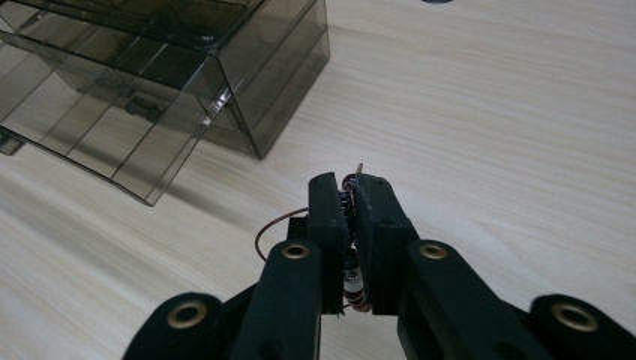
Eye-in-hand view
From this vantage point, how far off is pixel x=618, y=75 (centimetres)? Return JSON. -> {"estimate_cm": 27.1}
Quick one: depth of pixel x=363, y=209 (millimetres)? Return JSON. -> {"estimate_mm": 87}
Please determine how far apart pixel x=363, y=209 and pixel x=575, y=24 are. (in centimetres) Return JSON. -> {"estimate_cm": 35.6}
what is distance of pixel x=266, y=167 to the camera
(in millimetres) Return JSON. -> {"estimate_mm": 262}
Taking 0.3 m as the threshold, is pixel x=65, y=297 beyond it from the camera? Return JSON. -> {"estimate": false}
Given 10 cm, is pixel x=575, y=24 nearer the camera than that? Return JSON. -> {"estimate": false}
